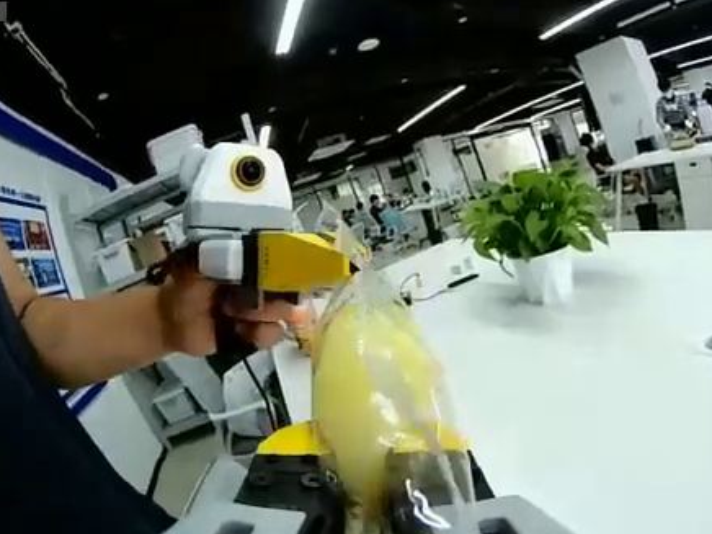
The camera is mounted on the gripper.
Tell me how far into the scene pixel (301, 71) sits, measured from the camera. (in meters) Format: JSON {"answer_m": 3.20}
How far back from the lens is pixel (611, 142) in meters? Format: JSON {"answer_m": 3.86}
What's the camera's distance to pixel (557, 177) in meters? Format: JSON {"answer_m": 0.64}
